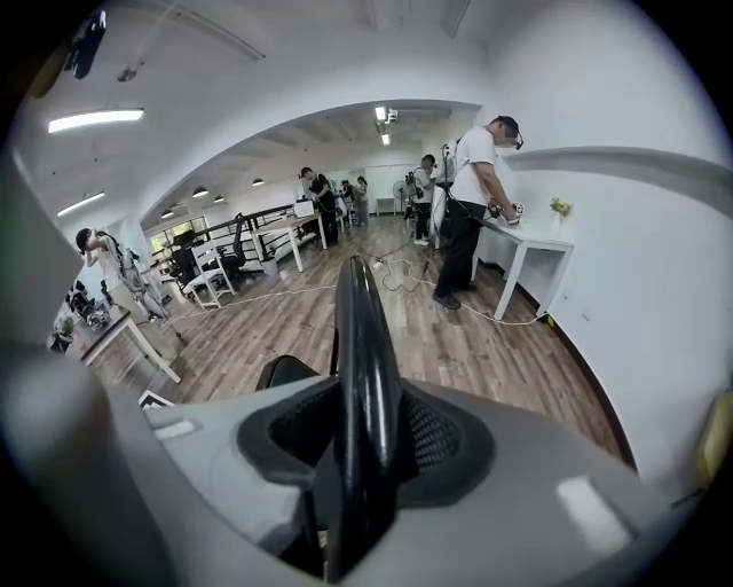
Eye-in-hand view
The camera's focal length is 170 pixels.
Operator: From this vantage point, how far off is the surface at x=493, y=256? I need it in m. Answer in a sentence.
Robot: From the viewpoint of this photo, the surface at x=493, y=256 is 2.25m away.
Operator: Quick one: depth of the surface at x=323, y=317? I need it in m. Answer in a sentence.
Robot: Along the camera's viewing axis, the surface at x=323, y=317 is 1.70m out.
Operator: Quick check: how far is the surface at x=493, y=256 from the surface at x=320, y=220? I need it in m. Answer in a sentence.
Robot: The segment joining the surface at x=493, y=256 and the surface at x=320, y=220 has a length of 3.26m.
Operator: Depth-wise, the surface at x=467, y=385 or the surface at x=469, y=240: which comes first? Answer in a sentence.
Robot: Of the surface at x=469, y=240 and the surface at x=467, y=385, the one nearer the lens is the surface at x=467, y=385.
Operator: Which of the surface at x=347, y=151 and the surface at x=320, y=220 is at the greater distance from the camera? Answer in a sentence.
Robot: Between the surface at x=347, y=151 and the surface at x=320, y=220, the one lying at greater depth is the surface at x=347, y=151.
Operator: what depth is the surface at x=387, y=232 at
I need it in m. Answer in a sentence.
Robot: The depth at the surface at x=387, y=232 is 4.61m.
Operator: In three-dimensional space, how far apart are the surface at x=387, y=232 and the surface at x=469, y=240? I need it in m. Answer in a sentence.
Robot: Measured in 3D, the distance from the surface at x=387, y=232 to the surface at x=469, y=240 is 3.52m.
Operator: What is the distance between the surface at x=323, y=317 and the surface at x=347, y=151, measured point to point? I need it in m. Answer in a sentence.
Robot: distance from the surface at x=323, y=317 to the surface at x=347, y=151 is roughly 6.00m
